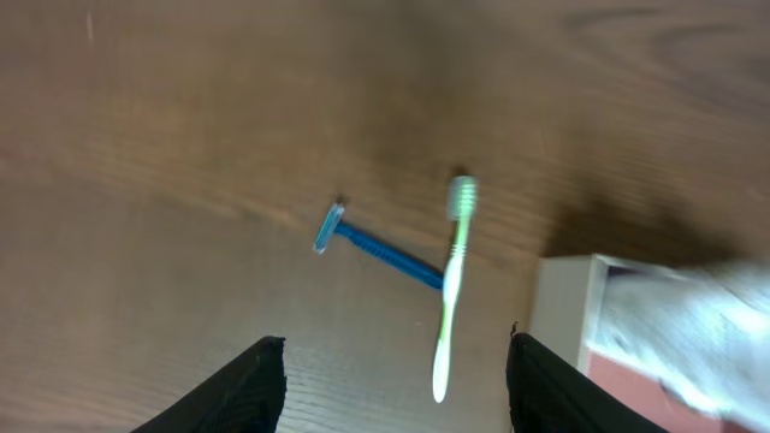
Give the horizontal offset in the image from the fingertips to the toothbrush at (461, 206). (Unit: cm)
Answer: 6.5 right
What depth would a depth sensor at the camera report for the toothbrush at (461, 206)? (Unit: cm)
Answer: 35.0
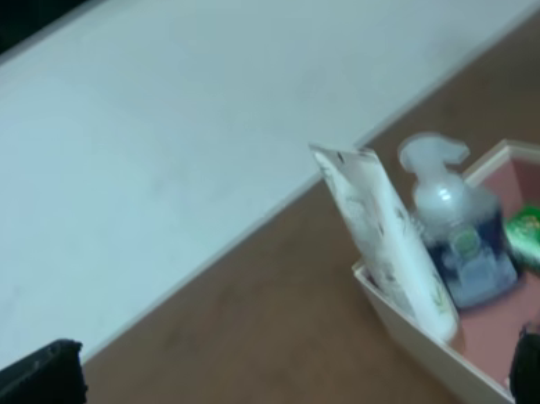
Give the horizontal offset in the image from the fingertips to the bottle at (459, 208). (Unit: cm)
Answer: 13.0 right
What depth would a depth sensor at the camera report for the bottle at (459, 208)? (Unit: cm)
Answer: 34.5
